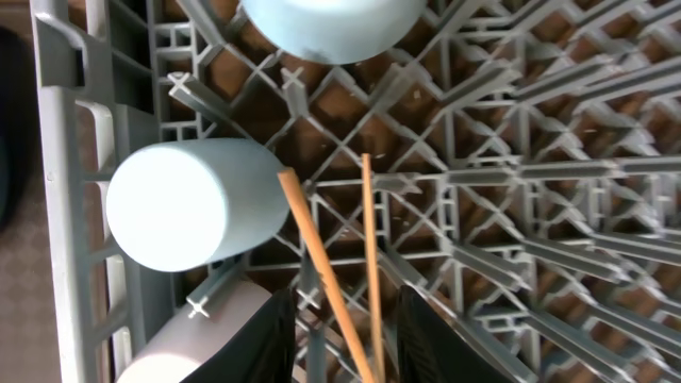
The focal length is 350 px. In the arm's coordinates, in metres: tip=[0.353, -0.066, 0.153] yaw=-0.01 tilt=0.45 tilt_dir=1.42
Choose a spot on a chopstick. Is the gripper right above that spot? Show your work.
Chopstick: at (367, 190)
Where the gripper would land: (324, 244)
Error right in the picture ≈ 0.028 m
Error up in the picture ≈ 0.037 m
Picture right, in the arm's axes = (cos(yaw), sin(yaw)) = (cos(-0.01), sin(-0.01)) = (1.000, -0.010)
Picture up, in the arm's axes = (-sin(yaw), cos(yaw)) = (0.010, 1.000)
Move = error right × picture right + error up × picture up = 0.028 × (1.000, -0.010) + 0.037 × (0.010, 1.000) = (0.028, 0.037) m
Goal = tip + move = (0.353, -0.066) + (0.028, 0.037) = (0.381, -0.029) m
Distance to move = √(0.028² + 0.037²) = 0.046 m
Lined up (within 0.02 m)? 0.046 ≥ 0.02, so no
